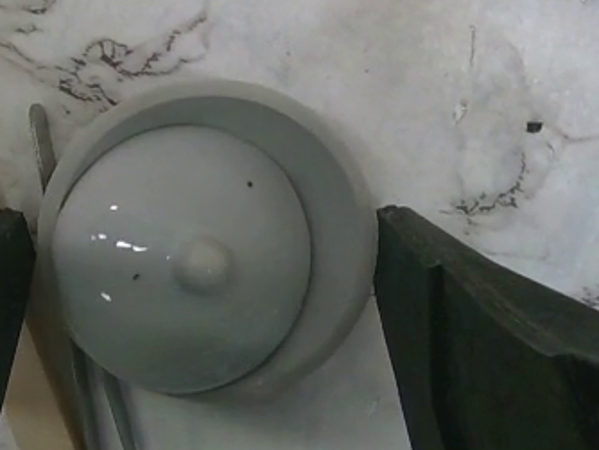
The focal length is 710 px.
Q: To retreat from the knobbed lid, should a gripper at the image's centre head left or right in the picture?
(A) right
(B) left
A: A
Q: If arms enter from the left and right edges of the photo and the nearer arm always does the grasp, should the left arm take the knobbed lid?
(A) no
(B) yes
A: B
